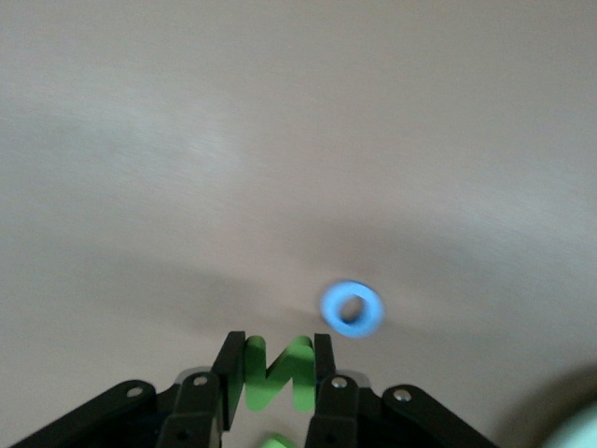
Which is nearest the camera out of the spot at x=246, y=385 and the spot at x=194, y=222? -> spot at x=246, y=385
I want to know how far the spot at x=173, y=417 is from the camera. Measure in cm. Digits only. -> 9.6
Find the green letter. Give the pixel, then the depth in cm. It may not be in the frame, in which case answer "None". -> x=278, y=376, 14.7 cm
